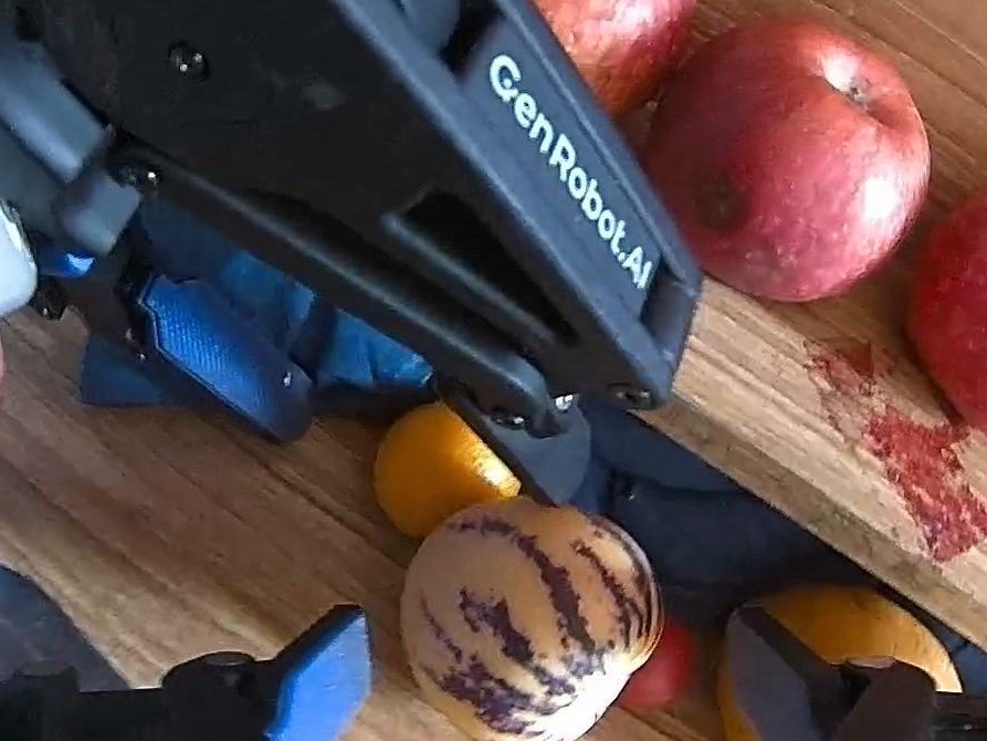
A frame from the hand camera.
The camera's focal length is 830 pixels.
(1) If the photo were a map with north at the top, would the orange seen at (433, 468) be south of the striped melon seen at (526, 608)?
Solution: no
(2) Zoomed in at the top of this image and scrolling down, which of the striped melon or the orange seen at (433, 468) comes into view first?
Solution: the orange
